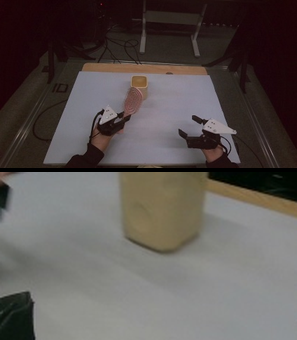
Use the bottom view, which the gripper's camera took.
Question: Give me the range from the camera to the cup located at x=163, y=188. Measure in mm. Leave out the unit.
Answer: 332

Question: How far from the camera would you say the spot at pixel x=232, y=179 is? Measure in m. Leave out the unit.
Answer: 1.730

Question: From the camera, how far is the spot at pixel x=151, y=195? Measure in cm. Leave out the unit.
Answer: 34.4

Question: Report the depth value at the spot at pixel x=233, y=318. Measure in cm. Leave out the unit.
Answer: 29.1

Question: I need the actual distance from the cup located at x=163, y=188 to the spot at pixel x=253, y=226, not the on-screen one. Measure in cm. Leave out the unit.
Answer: 16.5

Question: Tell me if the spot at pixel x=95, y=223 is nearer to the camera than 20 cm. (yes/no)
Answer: No

